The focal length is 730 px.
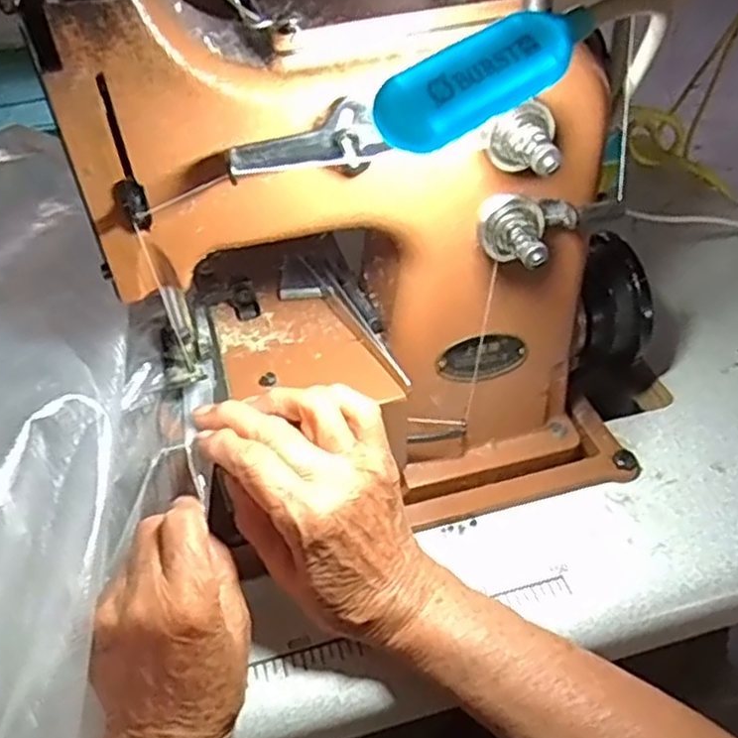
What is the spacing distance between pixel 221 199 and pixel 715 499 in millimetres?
342

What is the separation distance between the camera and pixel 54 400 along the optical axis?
0.363m

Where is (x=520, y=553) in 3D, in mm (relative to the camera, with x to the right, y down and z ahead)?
(89, 109, 432)

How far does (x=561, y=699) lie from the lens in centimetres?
33.7

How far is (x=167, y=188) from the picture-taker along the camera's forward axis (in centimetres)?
32.1

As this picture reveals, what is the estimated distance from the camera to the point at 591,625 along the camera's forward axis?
0.405 m

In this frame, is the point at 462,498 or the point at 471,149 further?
the point at 462,498

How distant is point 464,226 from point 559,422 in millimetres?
180

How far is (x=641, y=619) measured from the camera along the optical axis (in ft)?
1.338

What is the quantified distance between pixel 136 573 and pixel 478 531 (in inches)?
8.02

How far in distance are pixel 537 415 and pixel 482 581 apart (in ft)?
0.372

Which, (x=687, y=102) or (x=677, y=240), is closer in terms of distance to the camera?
(x=677, y=240)

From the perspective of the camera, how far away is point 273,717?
1.234ft

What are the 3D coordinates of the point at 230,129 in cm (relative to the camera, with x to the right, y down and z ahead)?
(-5.9, -10.1, 31.1)

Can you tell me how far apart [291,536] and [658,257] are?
408 mm

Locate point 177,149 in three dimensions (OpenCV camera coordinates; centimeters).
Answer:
(-8.2, -9.3, 31.2)

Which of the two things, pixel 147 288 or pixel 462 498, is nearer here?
pixel 147 288

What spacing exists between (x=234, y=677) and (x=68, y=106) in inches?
10.19

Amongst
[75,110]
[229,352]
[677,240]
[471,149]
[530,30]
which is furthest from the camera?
[677,240]

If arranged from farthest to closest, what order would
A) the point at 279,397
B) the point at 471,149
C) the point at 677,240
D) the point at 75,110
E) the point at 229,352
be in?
the point at 677,240 > the point at 229,352 > the point at 279,397 > the point at 471,149 > the point at 75,110

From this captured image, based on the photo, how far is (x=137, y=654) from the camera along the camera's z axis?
325 millimetres

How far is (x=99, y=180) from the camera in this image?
31.1cm

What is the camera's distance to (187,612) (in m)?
0.322
